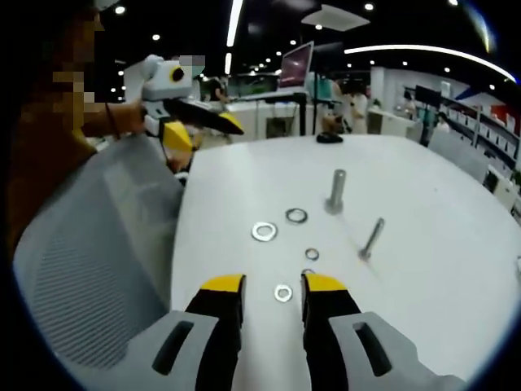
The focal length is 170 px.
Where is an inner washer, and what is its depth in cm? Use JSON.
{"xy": [263, 238], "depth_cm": 22.2}
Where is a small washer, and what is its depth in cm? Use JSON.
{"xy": [281, 288], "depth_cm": 16.1}
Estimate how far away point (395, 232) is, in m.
0.206
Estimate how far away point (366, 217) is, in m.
0.242
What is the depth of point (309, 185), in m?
0.328
